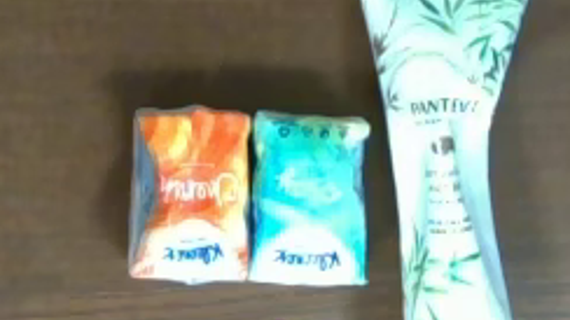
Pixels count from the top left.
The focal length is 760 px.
Question: Would pushing the teal packet near <309, 148> away from the orange tissue pack send it rightward in this image?
Answer: yes

Question: If you convert top-origin pixel y to y-up coordinates using y' = height - y, which has the smaller y', the tube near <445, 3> or the teal packet near <309, 148>?
Answer: the teal packet

Question: To decrease the gap between the tube and the teal packet near <309, 148> by moving only the tube, do I sweep it left or right in the image?
Answer: left

Question: Moving the orange tissue pack away from the photo's centre by pushing: which side is the pusher on, left or right?
Answer: right

Question: If a printer prints this photo starting from its top edge, which of the teal packet near <309, 148> or the tube gets printed first?
Answer: the tube

Question: Which side of the tube do I nudge, left or right, so it ends up farther from the middle of the image?
Answer: left

